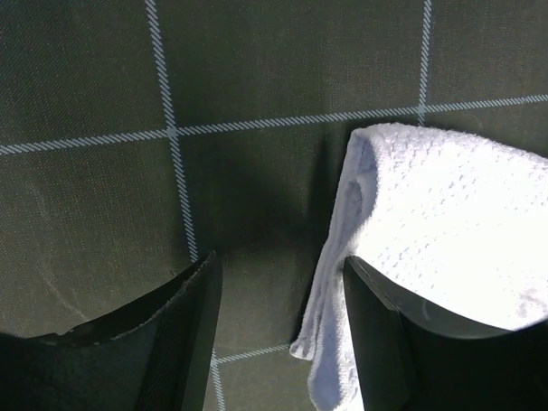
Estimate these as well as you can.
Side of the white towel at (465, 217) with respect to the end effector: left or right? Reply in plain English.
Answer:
Hmm, right.
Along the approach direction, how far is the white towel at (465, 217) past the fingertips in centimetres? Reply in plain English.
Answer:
Roughly 2.0 cm ahead of the tips.
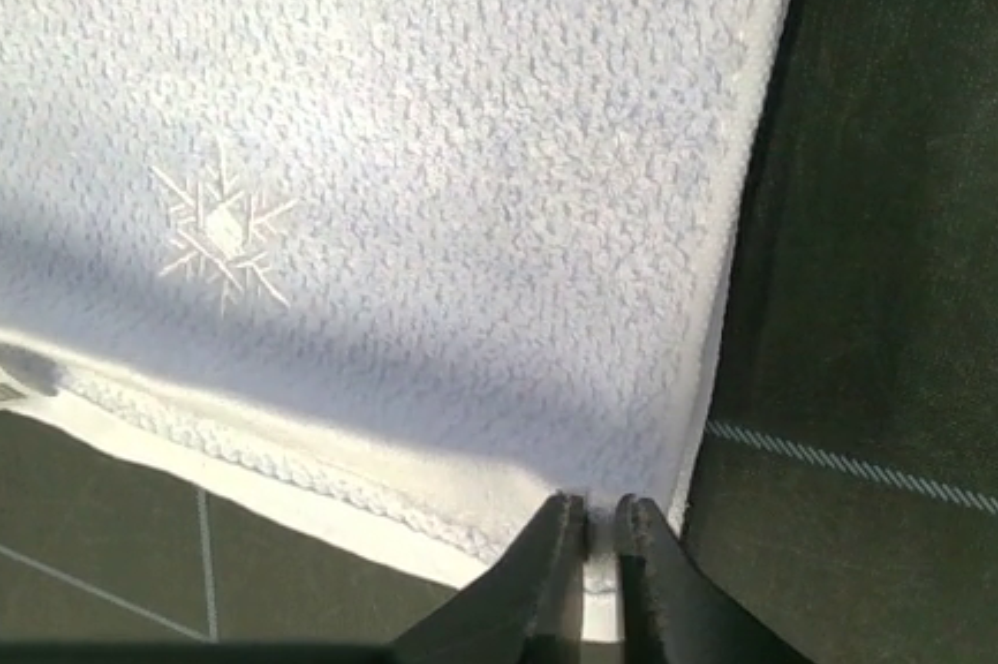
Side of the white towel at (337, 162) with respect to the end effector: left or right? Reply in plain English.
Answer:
Hmm, left.
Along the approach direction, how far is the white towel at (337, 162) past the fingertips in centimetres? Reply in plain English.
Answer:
Roughly 7.1 cm ahead of the tips.
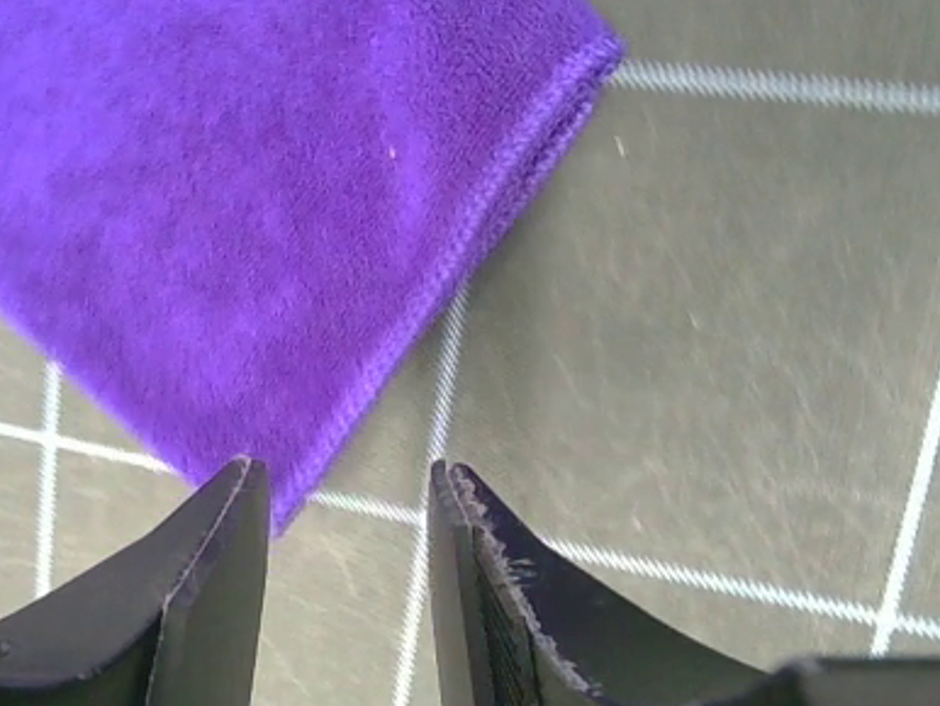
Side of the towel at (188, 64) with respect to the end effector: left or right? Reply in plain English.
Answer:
Hmm, left.
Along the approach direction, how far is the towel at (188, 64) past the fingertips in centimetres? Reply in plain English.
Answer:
Roughly 11.9 cm ahead of the tips.
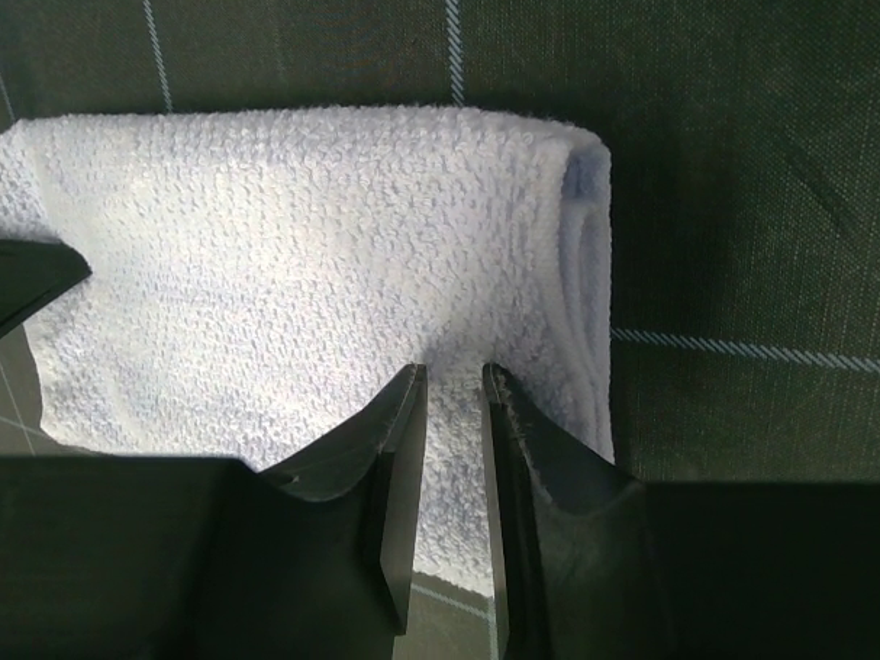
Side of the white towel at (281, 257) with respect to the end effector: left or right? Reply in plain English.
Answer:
Hmm, left.
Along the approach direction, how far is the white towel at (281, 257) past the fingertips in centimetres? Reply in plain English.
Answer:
Roughly 3.3 cm ahead of the tips.
